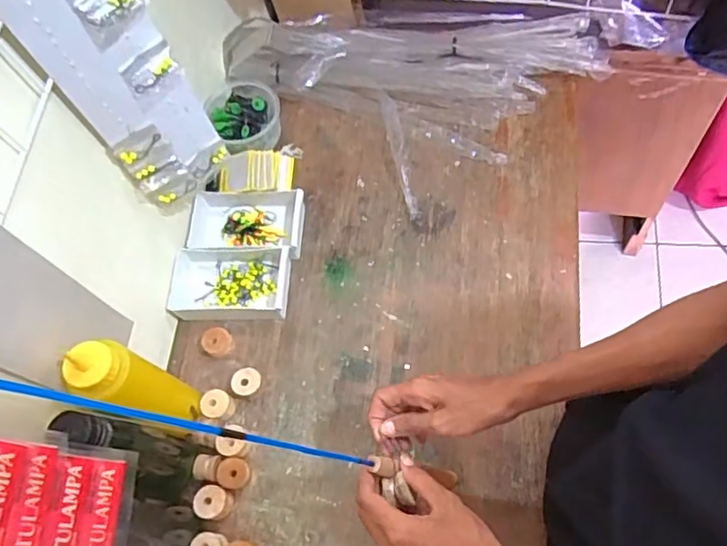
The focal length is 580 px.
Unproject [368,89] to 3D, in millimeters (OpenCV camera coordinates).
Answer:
(12, -251, 859)

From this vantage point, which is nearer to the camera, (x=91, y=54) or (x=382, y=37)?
(x=91, y=54)

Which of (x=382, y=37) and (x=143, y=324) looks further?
(x=382, y=37)

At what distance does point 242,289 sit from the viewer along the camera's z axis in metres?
0.764

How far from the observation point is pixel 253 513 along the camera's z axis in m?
0.641

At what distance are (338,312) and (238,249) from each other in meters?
0.149

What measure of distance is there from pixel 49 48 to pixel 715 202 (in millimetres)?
1482

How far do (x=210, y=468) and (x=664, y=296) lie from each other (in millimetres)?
1194

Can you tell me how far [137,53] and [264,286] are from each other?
0.287 meters

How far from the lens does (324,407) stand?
2.235 feet

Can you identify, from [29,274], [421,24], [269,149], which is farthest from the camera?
[421,24]

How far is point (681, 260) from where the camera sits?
4.690ft

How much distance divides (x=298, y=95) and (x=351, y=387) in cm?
43.1

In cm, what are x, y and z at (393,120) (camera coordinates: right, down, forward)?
(4.6, -20.5, 83.4)

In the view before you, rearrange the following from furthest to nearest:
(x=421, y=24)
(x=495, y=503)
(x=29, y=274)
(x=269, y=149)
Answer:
1. (x=421, y=24)
2. (x=269, y=149)
3. (x=495, y=503)
4. (x=29, y=274)

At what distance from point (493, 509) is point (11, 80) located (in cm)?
58.3

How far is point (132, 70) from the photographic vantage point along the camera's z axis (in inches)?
23.23

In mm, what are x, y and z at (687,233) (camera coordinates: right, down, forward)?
(850, -106, 1453)

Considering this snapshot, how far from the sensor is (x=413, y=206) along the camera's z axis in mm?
768

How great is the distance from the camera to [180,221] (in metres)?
0.760

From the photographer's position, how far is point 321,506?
2.068 ft

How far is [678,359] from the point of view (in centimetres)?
42.2

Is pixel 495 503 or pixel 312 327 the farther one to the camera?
pixel 312 327
